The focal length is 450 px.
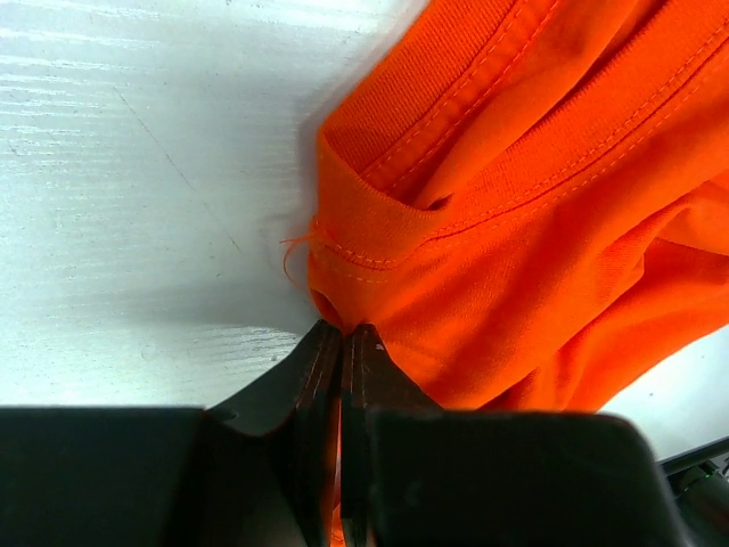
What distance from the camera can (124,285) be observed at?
115 millimetres

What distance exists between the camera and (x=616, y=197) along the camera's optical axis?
0.479 ft

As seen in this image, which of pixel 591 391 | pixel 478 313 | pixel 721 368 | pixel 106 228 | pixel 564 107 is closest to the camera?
pixel 106 228

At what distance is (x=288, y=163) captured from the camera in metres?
0.115

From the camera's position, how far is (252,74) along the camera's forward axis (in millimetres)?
101

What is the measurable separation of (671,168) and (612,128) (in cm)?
2.6

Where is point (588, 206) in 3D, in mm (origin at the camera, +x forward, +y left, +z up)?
(148, -76, 25)

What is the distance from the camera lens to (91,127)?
9.4 cm

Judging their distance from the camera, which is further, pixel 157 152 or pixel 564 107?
pixel 564 107

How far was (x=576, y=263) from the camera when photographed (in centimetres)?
15.2

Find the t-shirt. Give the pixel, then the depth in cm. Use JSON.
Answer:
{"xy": [513, 205], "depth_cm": 14.2}

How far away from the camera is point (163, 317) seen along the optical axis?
0.407 ft

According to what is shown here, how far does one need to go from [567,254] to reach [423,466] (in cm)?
14.0

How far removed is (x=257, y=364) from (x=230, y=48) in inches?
3.65

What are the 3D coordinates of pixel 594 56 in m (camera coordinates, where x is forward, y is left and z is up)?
(0.122, -0.065, 0.062)

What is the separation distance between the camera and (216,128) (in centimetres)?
10.4

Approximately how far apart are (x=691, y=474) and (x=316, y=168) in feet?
1.443

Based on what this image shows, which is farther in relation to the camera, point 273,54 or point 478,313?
point 478,313
